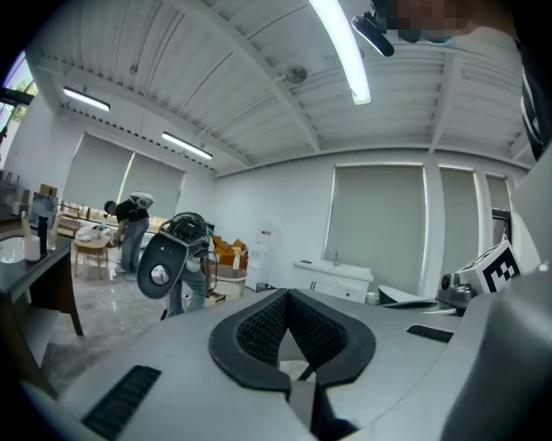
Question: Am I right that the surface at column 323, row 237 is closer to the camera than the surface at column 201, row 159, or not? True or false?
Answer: True

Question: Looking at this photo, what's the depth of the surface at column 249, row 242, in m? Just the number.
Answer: 3.0

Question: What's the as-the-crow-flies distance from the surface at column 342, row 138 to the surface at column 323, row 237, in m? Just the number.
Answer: 1.8

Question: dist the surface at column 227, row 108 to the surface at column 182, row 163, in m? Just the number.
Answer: 2.8

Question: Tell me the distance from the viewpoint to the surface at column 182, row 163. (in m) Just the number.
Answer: 3.6

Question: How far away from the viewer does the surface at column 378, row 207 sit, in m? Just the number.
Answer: 1.8

